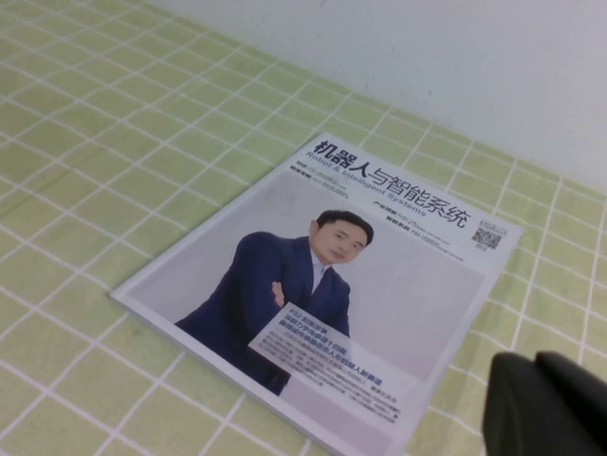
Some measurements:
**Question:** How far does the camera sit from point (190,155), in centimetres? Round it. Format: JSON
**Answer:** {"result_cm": 51}

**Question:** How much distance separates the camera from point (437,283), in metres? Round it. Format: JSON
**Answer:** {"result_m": 0.46}

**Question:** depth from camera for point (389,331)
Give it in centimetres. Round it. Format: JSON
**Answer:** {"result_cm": 42}

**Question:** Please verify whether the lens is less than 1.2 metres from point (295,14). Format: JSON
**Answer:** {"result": true}

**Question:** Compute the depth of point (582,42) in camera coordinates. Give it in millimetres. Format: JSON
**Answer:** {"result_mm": 518}

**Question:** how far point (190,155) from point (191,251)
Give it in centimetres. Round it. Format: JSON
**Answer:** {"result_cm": 12}

